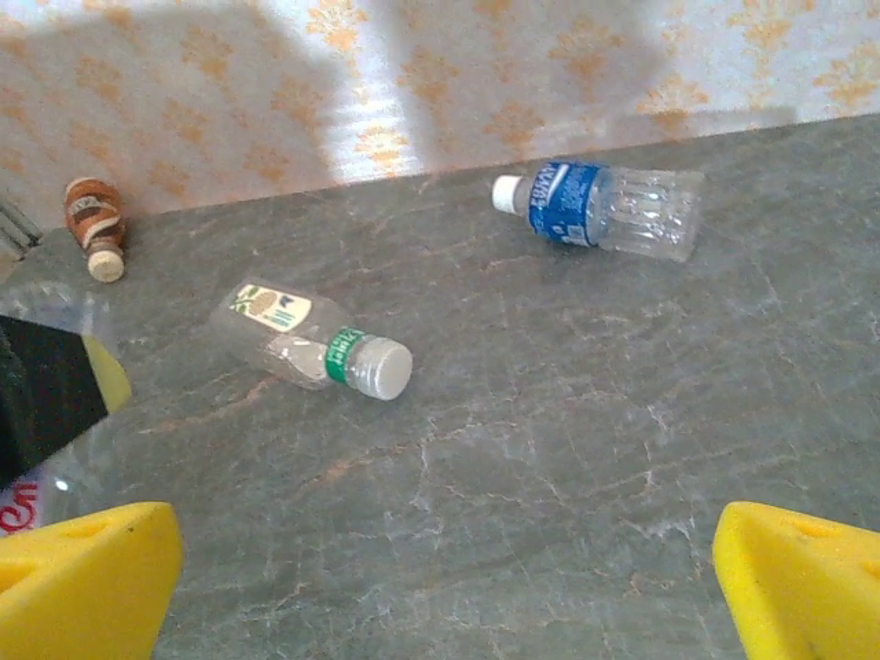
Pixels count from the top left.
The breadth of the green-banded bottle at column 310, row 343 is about 2.6 inches.
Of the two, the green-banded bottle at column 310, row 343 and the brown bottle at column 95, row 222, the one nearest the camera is the green-banded bottle.
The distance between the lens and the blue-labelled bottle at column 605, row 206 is 15.2 inches.
